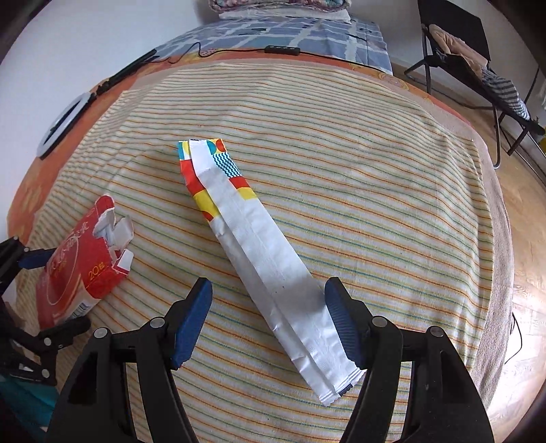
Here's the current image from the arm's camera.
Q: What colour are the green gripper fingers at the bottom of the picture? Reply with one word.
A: Black
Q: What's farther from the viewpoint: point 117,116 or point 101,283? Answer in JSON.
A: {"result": "point 117,116"}
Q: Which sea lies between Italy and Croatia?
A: The Adriatic Sea lies between Italy and Croatia.
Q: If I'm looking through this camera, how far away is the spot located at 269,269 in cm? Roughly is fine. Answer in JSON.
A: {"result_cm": 12}
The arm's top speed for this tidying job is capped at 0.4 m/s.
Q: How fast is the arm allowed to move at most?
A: At most 0.4 m/s.
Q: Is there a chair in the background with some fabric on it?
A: Yes, a dark chair at the upper right has fabric on it.
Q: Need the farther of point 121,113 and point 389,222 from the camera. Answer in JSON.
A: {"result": "point 121,113"}
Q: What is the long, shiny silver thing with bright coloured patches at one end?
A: It looks like a flattened, empty wrapper.
